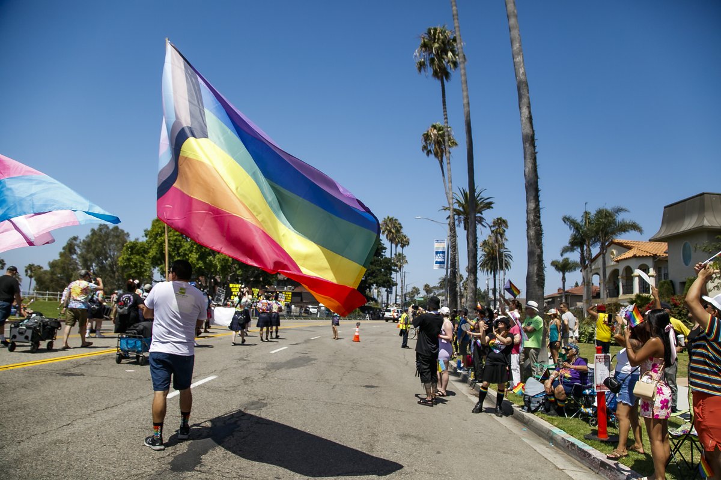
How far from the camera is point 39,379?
8.80 m

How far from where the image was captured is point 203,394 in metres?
8.79

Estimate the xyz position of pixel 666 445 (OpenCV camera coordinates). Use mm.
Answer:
(3098, 2082, 5266)

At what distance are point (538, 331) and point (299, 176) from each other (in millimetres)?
7224

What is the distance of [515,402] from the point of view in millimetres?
10336

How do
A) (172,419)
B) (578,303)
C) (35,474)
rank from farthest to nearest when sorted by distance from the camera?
(578,303)
(172,419)
(35,474)

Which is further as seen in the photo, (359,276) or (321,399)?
(321,399)

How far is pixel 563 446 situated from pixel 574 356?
101 inches

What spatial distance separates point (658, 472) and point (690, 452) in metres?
1.86

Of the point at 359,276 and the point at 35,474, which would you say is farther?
the point at 359,276

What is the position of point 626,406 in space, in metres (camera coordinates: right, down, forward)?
(3.36, 2.11, 6.57)

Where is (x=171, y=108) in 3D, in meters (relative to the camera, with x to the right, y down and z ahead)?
(-2.32, -1.61, 6.38)

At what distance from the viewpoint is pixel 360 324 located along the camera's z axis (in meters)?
58.9

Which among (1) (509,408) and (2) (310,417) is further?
(1) (509,408)

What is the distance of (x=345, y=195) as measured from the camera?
665 cm

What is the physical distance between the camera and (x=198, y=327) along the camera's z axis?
716cm

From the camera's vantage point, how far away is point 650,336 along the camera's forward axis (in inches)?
222

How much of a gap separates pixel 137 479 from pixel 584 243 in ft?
183

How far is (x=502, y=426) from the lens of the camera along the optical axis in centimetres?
869

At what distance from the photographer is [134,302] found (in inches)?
476

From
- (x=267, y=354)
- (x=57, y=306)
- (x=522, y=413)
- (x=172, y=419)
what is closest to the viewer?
(x=172, y=419)

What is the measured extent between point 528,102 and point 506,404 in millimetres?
7750

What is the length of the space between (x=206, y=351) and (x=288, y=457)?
10590 mm
